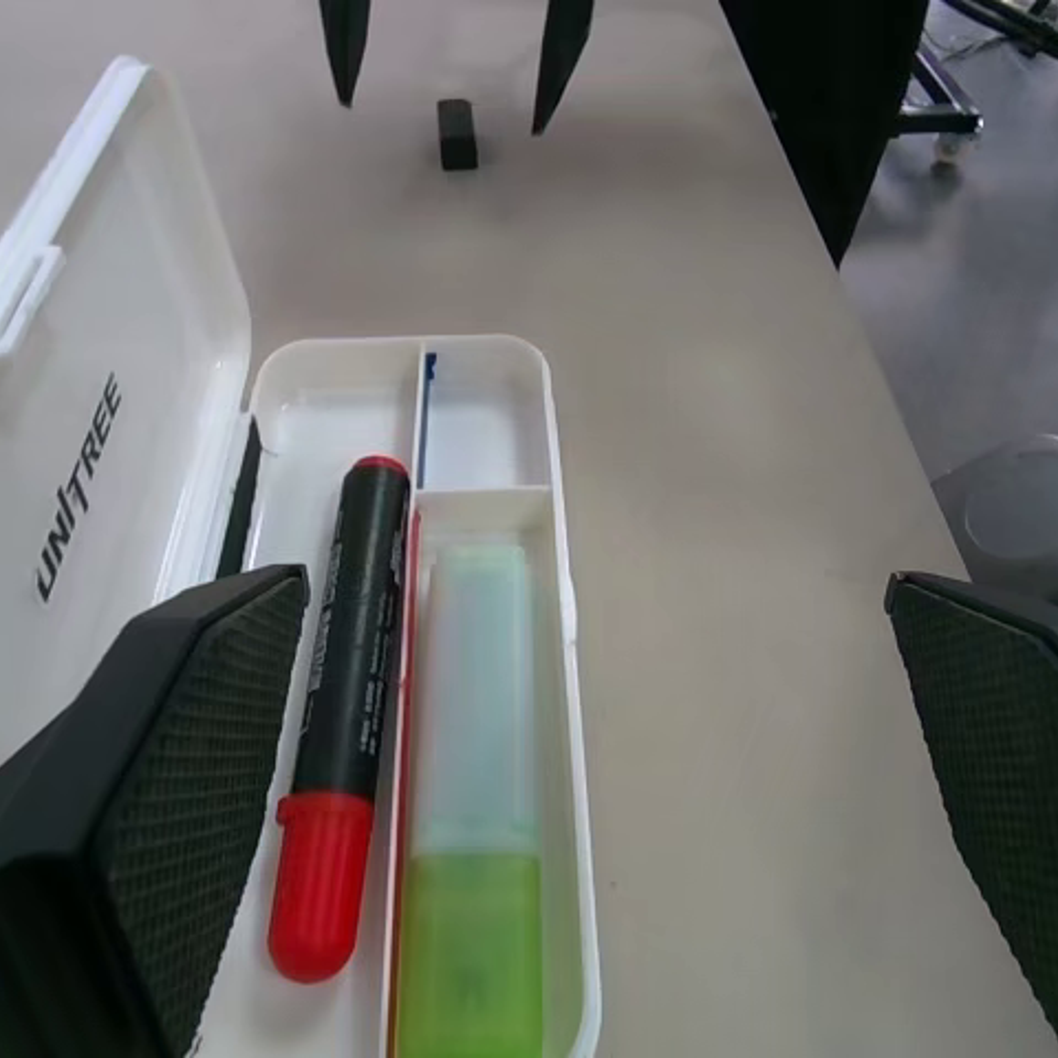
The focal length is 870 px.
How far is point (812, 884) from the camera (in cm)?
17.7
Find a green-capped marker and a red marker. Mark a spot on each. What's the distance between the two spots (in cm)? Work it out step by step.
Green-capped marker: at (474, 871), depth ≈ 16.6 cm
Red marker: at (338, 726), depth ≈ 18.0 cm
Gap across the image ≈ 3.8 cm
Depth gap = 18.0 - 16.6 = 1.4 cm
Distance = sqrt(gap across the image^2 + depth gap^2) = sqrt(3.8^2 + 1.4^2) = 4.0 cm
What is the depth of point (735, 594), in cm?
22.1
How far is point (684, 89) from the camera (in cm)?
38.1
